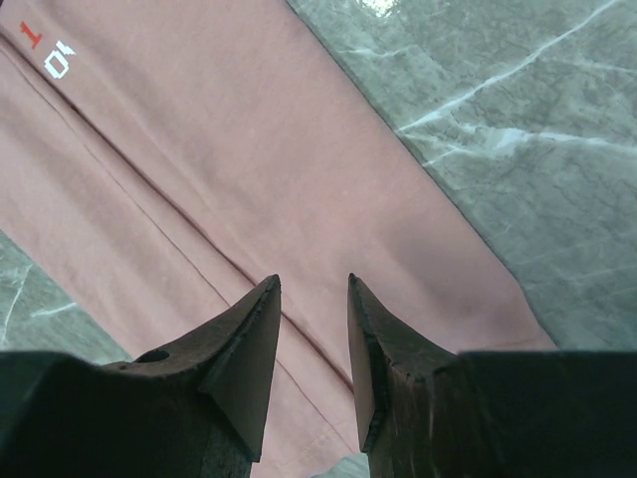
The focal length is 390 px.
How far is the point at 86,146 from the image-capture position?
0.763ft

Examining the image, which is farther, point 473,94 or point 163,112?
point 163,112

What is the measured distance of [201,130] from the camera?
210 millimetres

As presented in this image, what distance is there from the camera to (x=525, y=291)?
7.88 inches

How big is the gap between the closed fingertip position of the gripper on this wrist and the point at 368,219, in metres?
0.068

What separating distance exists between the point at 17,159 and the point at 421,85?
254 millimetres

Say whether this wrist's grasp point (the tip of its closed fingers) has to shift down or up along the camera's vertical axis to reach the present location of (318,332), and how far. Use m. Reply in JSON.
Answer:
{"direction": "down", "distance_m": 0.040}

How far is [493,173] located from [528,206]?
23 millimetres

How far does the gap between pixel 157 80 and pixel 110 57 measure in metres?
0.029

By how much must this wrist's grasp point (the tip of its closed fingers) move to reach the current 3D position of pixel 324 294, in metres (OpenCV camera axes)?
(0.005, 0.015, 0.078)

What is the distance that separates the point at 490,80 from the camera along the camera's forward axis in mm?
170

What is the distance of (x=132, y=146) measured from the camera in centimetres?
22.5

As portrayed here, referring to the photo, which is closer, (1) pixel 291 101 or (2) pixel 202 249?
(1) pixel 291 101

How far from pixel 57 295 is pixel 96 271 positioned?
50mm

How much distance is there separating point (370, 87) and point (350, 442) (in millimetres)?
229

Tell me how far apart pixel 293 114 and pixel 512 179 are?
0.110 meters

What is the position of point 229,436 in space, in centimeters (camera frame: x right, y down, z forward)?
(-2.0, 4.1, 8.0)

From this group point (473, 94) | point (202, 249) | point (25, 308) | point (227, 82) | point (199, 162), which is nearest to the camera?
point (473, 94)

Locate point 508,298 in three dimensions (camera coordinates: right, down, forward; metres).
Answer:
(0.095, 0.032, 0.203)

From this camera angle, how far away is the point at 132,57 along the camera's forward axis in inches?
8.05

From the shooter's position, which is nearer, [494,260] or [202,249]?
[494,260]

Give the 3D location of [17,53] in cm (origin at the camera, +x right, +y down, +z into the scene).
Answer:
(-17.6, -10.4, 22.0)

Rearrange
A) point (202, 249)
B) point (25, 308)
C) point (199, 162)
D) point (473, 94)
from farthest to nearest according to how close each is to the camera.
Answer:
point (25, 308) > point (202, 249) > point (199, 162) > point (473, 94)

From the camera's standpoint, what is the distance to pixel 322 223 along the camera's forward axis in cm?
21.1

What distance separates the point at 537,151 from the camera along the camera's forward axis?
17.5cm

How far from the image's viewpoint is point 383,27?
0.566 feet

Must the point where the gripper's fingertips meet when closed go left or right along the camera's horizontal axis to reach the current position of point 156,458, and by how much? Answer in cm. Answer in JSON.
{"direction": "left", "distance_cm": 1.9}
